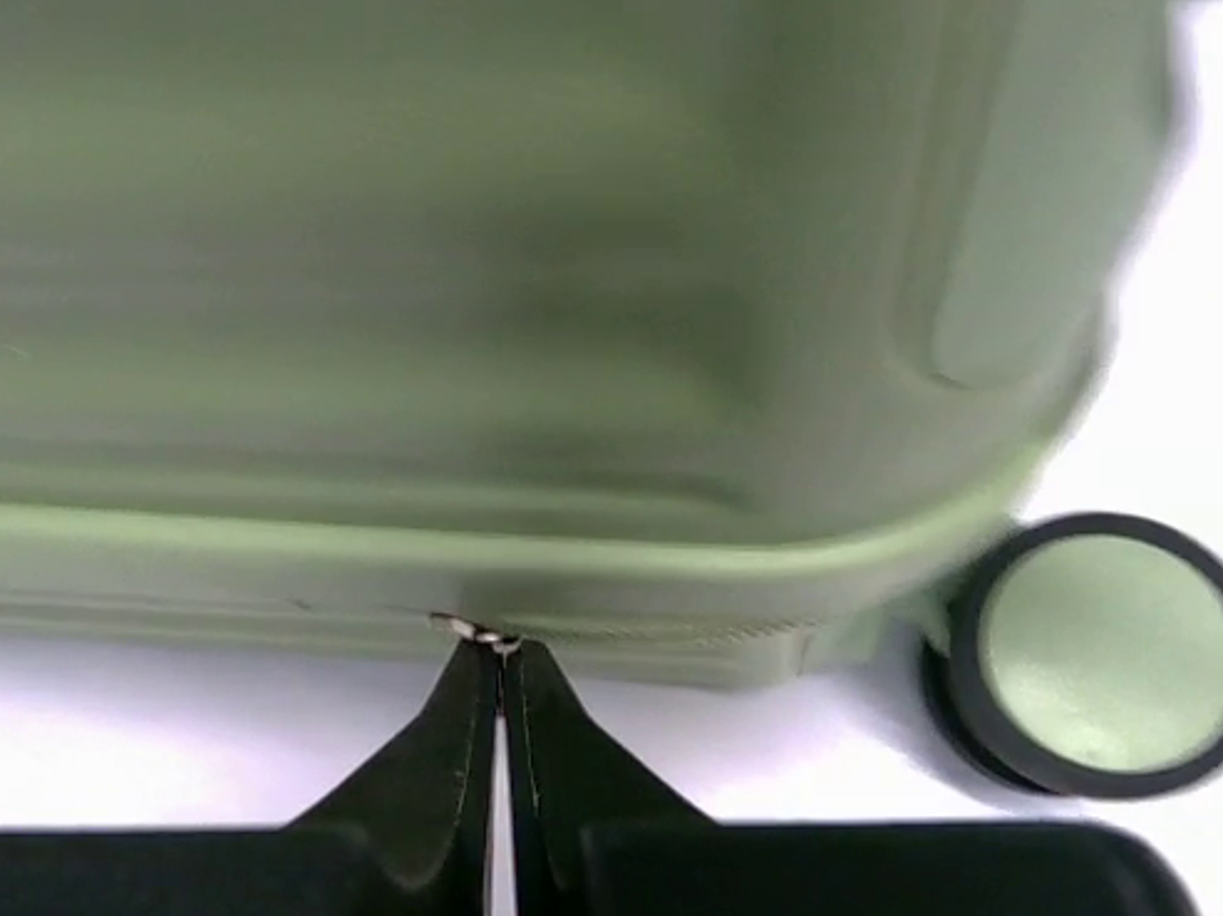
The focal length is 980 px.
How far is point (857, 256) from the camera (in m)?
0.068
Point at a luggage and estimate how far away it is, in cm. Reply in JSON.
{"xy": [606, 286], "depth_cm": 7.5}
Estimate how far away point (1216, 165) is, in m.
0.263
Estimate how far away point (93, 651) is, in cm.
28.1
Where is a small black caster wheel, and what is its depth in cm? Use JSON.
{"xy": [1102, 671], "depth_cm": 18.1}
